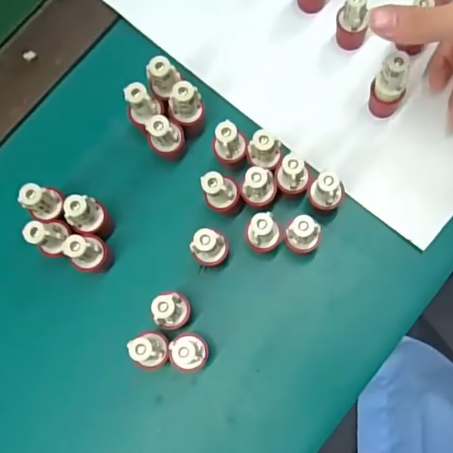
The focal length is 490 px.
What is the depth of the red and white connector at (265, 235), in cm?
32.0
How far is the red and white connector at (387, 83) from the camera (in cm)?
32.9
